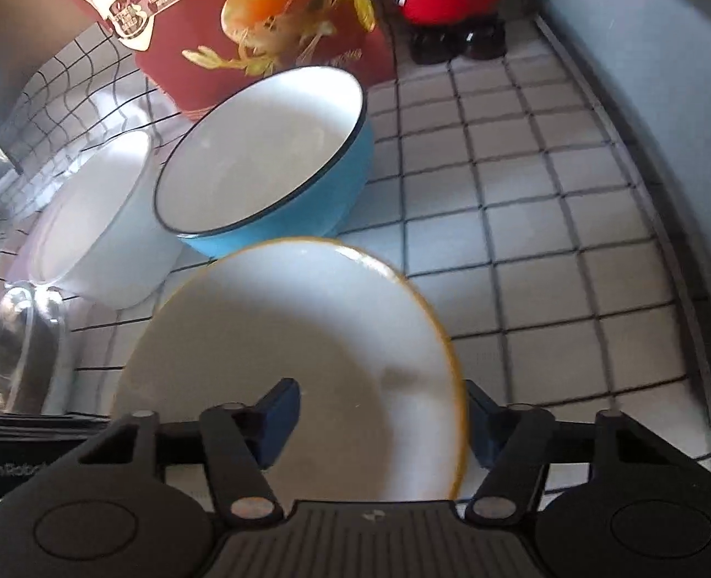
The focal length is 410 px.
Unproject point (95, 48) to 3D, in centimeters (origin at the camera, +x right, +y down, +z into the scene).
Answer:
(-35.1, -32.0, 40.0)

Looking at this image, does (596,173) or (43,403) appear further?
(43,403)

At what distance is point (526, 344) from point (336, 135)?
6.24 inches

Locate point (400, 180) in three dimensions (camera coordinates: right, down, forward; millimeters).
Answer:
(30, -72, 265)

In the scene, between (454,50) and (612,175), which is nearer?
(612,175)

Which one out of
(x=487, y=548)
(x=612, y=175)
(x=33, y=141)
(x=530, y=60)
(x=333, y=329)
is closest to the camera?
(x=487, y=548)

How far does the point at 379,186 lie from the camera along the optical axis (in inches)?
10.58

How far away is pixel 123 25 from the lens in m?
0.257

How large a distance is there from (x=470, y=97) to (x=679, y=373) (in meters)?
0.243

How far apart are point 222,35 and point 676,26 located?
30.7 cm

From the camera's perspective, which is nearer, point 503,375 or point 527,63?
point 503,375

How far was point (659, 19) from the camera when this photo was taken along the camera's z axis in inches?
4.49

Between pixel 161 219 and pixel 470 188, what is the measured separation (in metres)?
0.184

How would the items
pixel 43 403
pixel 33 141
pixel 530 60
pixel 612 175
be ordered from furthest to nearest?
pixel 33 141 > pixel 530 60 > pixel 43 403 > pixel 612 175

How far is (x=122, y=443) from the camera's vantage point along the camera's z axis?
0.245ft

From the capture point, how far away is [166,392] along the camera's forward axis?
0.524ft

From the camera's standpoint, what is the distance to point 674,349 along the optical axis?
0.498 feet

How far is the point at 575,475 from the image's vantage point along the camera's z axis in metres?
0.137

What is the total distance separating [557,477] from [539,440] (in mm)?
94

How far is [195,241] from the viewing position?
20.0cm

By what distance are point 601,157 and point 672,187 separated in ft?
0.258

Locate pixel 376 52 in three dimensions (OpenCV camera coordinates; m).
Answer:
(0.016, -0.200, 0.308)

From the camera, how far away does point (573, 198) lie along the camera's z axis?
0.697 ft
